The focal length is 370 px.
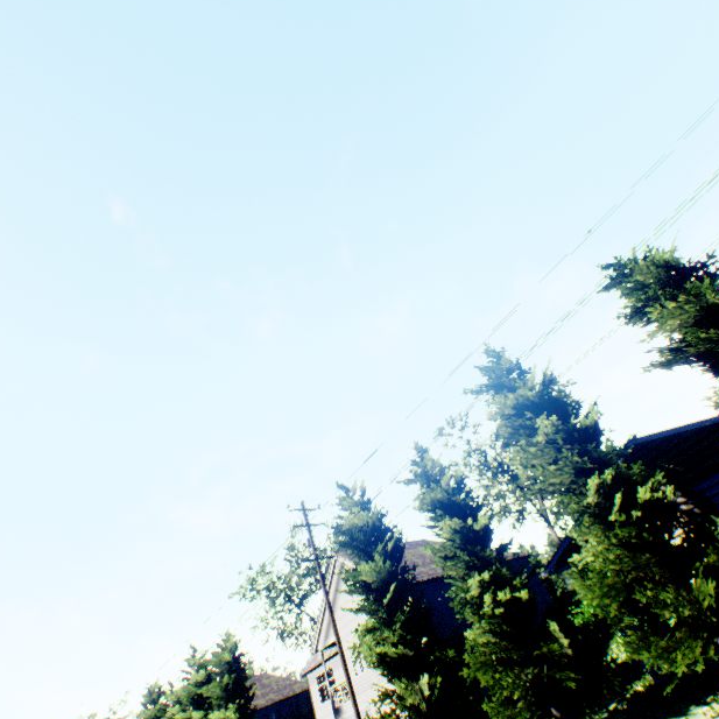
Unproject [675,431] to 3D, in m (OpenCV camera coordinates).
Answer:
(11.39, 2.62, 13.40)

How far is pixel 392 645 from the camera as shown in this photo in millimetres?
15819

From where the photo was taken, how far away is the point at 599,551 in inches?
433

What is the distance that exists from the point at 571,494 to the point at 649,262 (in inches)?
303

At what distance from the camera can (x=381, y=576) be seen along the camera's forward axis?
1729 cm

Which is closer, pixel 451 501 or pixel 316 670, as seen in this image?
pixel 451 501

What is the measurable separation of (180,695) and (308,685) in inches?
1439

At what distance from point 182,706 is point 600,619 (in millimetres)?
33646

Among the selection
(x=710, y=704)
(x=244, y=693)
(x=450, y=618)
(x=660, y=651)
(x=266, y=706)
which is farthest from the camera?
(x=266, y=706)

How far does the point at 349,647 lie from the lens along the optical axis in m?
17.0

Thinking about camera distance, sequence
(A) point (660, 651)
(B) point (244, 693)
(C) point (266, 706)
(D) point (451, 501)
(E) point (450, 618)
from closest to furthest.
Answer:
1. (A) point (660, 651)
2. (D) point (451, 501)
3. (E) point (450, 618)
4. (B) point (244, 693)
5. (C) point (266, 706)

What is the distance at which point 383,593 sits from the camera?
17191 mm

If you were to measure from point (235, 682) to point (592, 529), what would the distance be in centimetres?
2729

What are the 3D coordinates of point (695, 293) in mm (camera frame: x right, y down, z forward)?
(9622, -1882, 10610)

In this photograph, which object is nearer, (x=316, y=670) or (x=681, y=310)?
(x=681, y=310)

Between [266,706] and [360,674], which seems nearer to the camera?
[360,674]

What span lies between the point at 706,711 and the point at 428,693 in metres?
8.50

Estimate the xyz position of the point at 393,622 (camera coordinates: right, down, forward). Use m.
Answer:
(1.55, 11.78, 16.75)

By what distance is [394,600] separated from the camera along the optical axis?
57.0ft

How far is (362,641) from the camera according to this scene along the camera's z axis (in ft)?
55.0

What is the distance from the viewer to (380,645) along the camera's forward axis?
1622cm

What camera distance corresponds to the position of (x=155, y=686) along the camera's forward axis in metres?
36.3

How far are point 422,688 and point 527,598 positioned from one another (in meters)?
5.63
